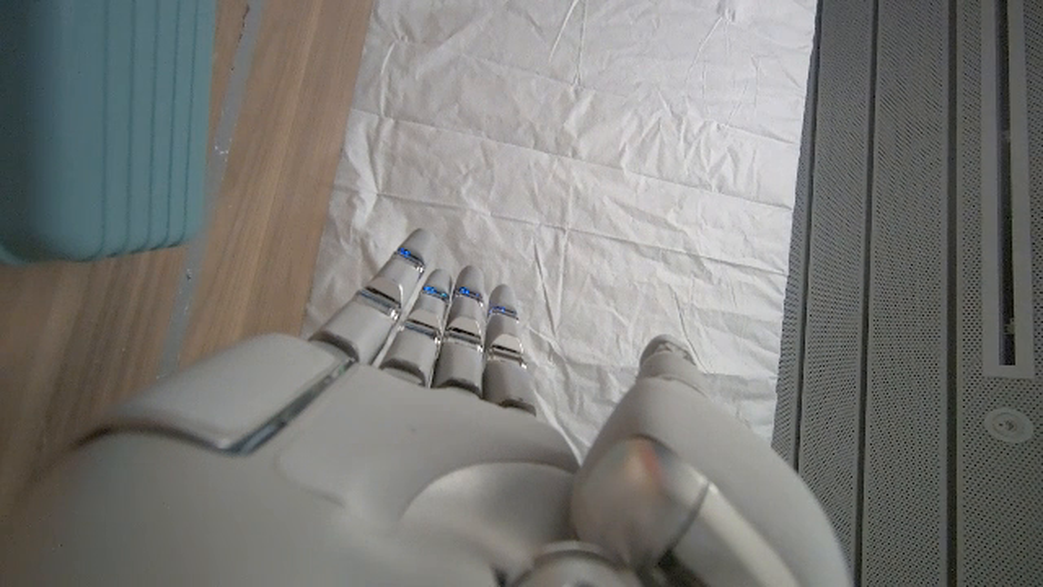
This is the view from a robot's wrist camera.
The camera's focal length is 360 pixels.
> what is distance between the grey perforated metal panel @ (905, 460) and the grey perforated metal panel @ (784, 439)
35.0 centimetres.
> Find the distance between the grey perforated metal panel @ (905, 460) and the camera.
104.3 centimetres.
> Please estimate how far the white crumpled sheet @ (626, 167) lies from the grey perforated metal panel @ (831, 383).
120.1 centimetres.
